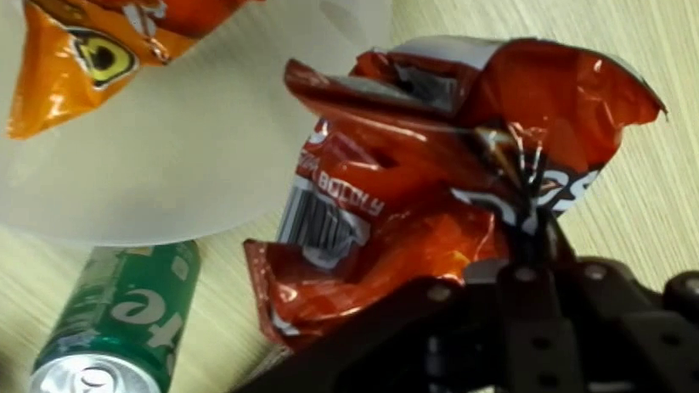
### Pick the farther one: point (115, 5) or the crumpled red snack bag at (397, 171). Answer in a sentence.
Point (115, 5) sits farther back.

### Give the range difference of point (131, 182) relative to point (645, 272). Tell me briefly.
Something like -13 cm.

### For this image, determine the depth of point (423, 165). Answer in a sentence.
The camera is 15 cm from point (423, 165).

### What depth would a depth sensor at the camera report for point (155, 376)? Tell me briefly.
Approximately 28 cm.

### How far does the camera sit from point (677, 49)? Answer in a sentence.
It's 32 cm away.

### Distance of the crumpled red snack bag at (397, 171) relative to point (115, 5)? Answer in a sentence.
It comes to 15 cm.

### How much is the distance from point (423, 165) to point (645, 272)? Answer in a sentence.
I'd say 32 cm.

